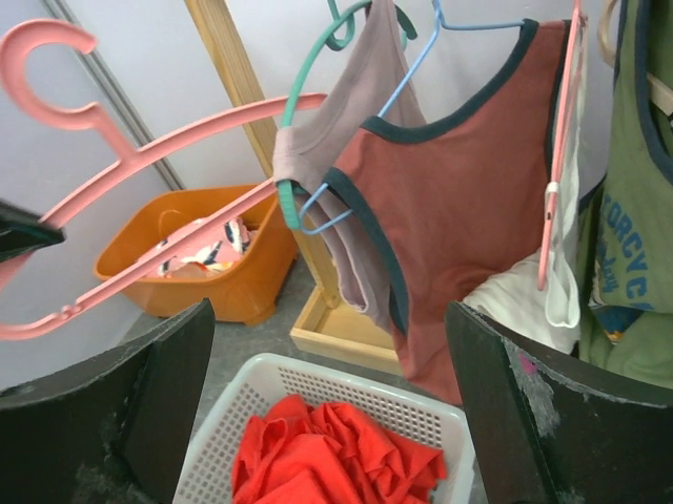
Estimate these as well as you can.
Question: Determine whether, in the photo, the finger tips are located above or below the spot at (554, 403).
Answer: above

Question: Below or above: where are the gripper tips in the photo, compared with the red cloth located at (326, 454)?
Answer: above

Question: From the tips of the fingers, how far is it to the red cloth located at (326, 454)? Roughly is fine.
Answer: around 40 centimetres

